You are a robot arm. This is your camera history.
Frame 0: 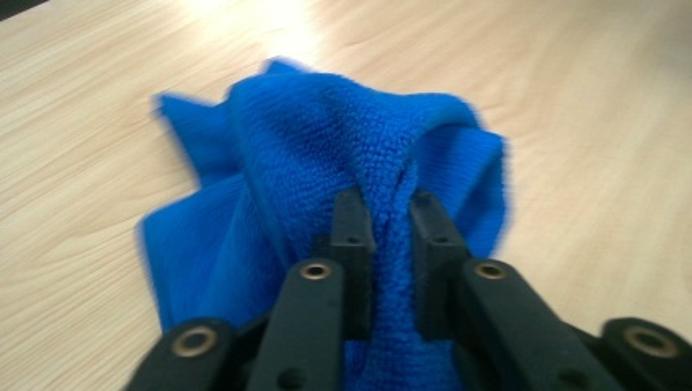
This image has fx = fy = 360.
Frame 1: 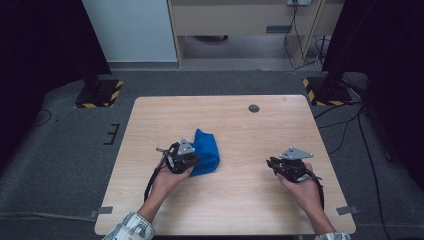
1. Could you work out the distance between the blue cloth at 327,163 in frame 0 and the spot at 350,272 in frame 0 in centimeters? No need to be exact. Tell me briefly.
Just about 5 centimeters.
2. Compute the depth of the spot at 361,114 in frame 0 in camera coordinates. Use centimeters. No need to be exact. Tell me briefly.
Looks like 11 centimeters.
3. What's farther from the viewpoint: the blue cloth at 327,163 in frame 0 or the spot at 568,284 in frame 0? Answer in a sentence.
The spot at 568,284 in frame 0, it's more distant.
